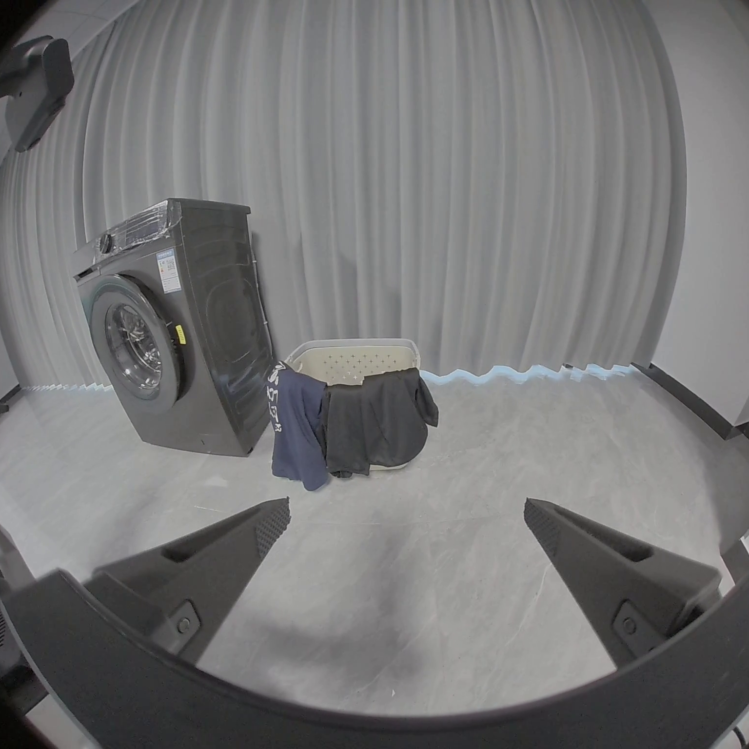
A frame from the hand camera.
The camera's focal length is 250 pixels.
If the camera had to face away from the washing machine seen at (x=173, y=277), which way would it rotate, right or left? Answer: right
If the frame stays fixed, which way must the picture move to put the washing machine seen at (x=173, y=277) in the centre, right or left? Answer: right
